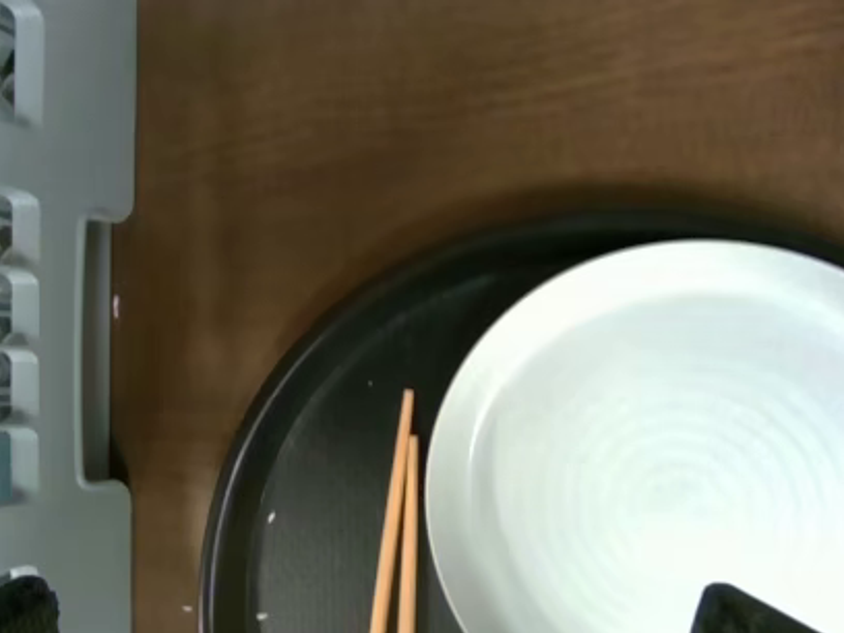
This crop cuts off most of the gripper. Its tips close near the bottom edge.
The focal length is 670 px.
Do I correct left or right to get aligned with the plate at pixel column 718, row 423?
right
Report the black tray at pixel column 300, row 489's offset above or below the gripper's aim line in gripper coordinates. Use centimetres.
12 cm down
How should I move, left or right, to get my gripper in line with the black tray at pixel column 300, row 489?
left
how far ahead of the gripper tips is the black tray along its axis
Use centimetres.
around 20 cm
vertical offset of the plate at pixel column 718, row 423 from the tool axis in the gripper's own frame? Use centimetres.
4 cm down
